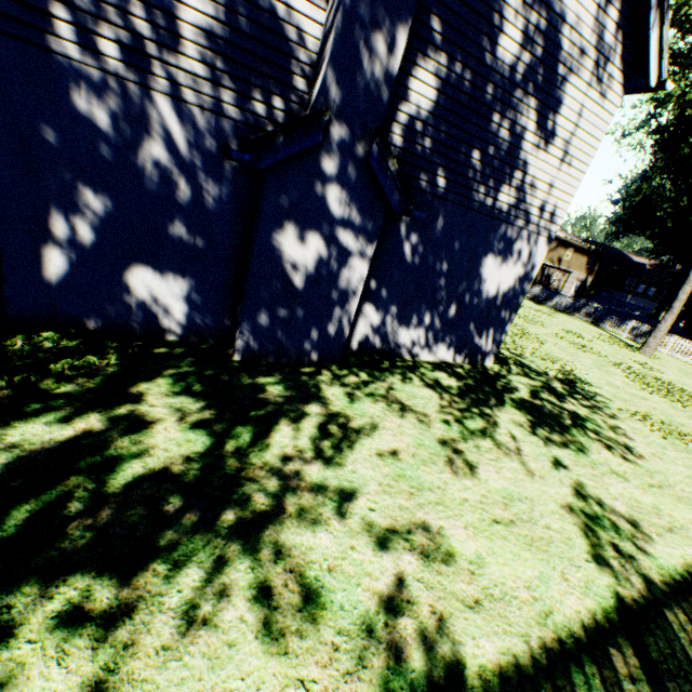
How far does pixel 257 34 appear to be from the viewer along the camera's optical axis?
4.61 metres

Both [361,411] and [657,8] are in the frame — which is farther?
[657,8]

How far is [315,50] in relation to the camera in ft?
16.2

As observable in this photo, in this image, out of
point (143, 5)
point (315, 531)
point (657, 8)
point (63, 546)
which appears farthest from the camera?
point (657, 8)

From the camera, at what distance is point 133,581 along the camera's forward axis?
2547mm

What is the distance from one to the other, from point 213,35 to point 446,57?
3.62 m

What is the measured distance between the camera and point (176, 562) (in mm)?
2744

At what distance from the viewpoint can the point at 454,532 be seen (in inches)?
151

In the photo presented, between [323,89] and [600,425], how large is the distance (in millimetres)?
8750

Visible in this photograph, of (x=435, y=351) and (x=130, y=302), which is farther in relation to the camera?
(x=435, y=351)

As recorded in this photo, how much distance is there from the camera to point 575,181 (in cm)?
793

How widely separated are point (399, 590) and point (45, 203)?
20.2 ft

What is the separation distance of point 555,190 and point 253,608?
30.5 feet

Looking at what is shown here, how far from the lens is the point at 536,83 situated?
6.48 m

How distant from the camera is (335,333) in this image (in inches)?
257

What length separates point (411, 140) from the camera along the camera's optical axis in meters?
6.04

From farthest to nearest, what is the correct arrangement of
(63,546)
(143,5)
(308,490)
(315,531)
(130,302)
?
(130,302)
(143,5)
(308,490)
(315,531)
(63,546)

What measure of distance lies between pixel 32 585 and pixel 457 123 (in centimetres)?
800

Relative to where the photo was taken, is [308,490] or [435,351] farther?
[435,351]

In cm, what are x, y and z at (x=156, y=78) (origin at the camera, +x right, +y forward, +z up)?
(-242, 441, 341)

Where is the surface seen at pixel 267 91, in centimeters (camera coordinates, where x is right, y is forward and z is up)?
(-112, 493, 363)

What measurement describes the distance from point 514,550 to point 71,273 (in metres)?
6.80

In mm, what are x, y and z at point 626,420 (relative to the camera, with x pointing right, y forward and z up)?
(7121, 8781, -1880)
